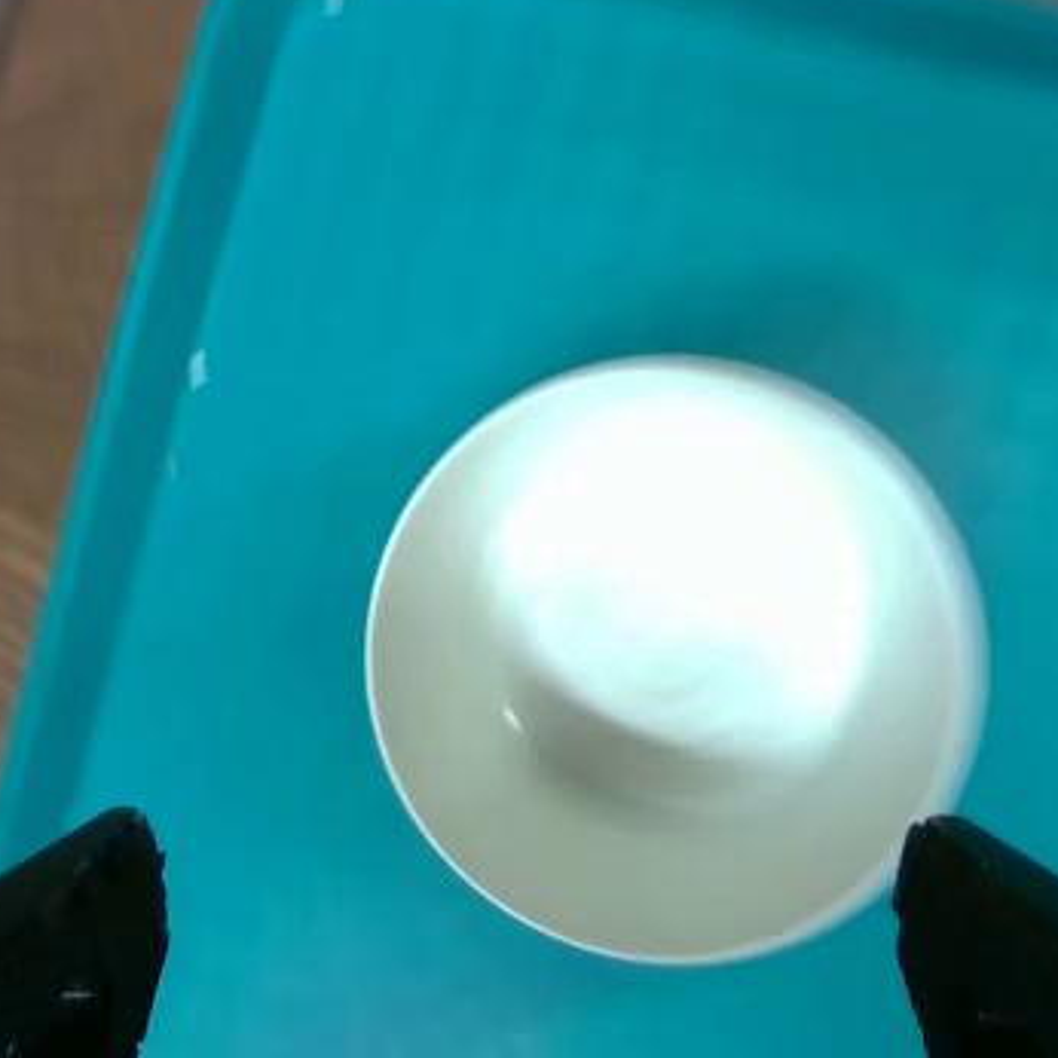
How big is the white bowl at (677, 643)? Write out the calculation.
True size ≈ 12.3 cm
Edges: (368, 660), (983, 660)
Size in pixels = 983 - 368 = 615 px
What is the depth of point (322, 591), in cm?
25.9
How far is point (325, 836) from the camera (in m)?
0.258
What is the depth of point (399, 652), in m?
0.213
